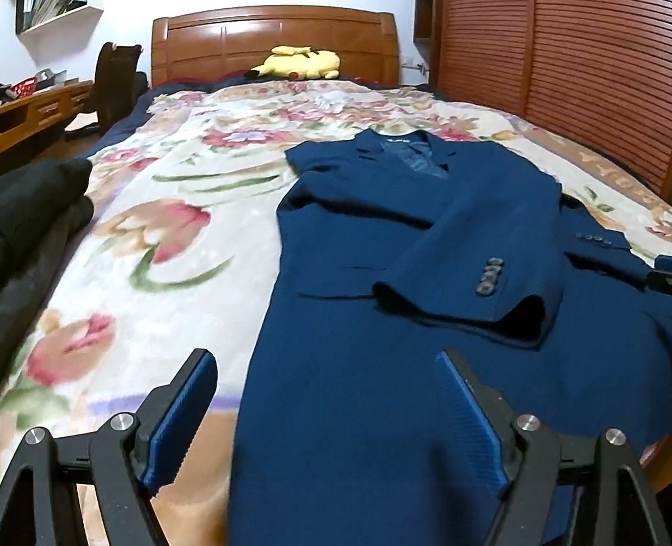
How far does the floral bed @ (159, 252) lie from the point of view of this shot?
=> About 0.296 m
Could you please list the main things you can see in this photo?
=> Bed, suit jacket, yellow plush toy, dark clothes, desk, chair, wardrobe, gripper
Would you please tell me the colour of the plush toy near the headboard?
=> Mostly yellow
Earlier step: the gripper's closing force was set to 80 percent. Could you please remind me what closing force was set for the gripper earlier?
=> The gripper's closing force was set to 80 percent.
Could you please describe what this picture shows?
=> A dark blue suit jacket lies spread out on a bed with a flowered cover, with two gripper fingers in the foreground and wooden furniture around the room.
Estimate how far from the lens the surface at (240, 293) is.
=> About 0.253 m
